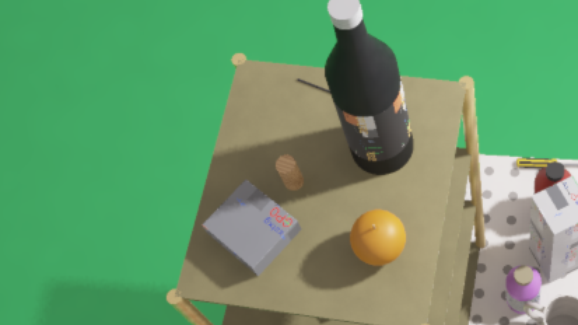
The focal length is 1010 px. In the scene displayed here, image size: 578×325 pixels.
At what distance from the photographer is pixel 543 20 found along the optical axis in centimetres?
287.2

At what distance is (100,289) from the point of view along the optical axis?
279.8 centimetres

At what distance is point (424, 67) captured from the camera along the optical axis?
2884mm

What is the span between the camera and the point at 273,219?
1.165m

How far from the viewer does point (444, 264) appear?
1.326 metres

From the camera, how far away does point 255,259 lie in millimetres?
1148

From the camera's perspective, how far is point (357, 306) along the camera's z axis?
3.708ft
